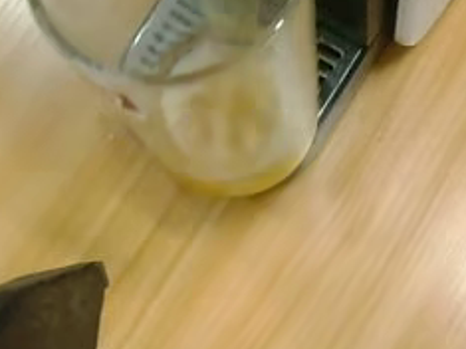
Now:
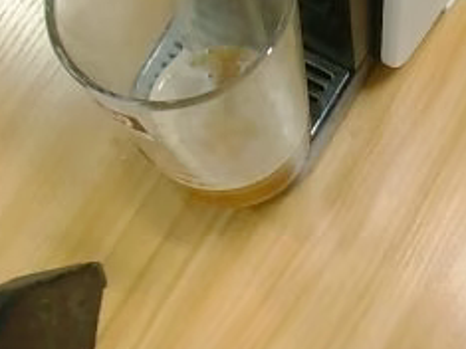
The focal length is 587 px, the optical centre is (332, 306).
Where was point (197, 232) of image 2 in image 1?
[191, 221]
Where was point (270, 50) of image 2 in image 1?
[279, 24]
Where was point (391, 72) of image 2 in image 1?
[404, 51]
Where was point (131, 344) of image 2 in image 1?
[119, 339]
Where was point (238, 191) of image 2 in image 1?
[238, 180]
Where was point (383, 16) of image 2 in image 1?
out of view
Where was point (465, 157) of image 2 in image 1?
out of view
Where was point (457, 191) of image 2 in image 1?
out of view
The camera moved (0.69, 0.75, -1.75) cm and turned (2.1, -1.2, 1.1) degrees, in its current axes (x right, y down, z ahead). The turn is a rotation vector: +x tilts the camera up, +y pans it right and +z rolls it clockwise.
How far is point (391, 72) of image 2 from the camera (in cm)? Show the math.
Same point in image 1: (404, 51)
Lens distortion: small
Corrected for the turn = (404, 51) rotated by (-2.1, 1.2, -1.1) degrees = (411, 74)
Parallax in x = 411 − 391 = 20 px
Pixels from centre = 411 − 332 = 79 px
Depth = (focal length × move right − pixels from centre × move ahead) / parallax = (587 × 0.69 − 79 × (-1.75)) / 20 = (405.03 − (-138.25)) / 20 = 543.28 / 20 = 27.2 cm
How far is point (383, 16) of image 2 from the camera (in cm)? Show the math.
Same point in image 1: out of view, so can't triangulate
Depth ≈ 23.3 cm
